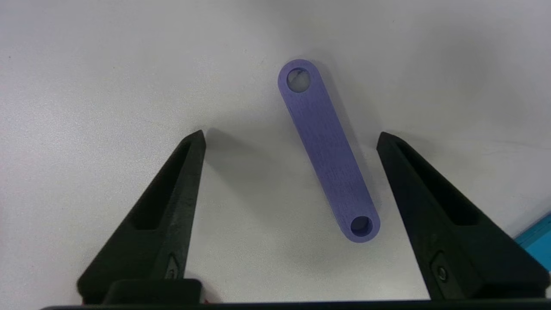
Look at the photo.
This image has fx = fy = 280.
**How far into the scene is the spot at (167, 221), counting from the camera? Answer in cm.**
Roughly 7.5 centimetres from the viewpoint.

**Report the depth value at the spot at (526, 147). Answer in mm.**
131 millimetres from the camera.

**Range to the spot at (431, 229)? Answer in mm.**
It's roughly 81 millimetres from the lens.

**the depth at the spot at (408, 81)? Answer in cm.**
It's about 12.5 centimetres away.

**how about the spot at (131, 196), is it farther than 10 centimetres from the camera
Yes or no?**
Yes

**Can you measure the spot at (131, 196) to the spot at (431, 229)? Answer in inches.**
That's roughly 4.9 inches.

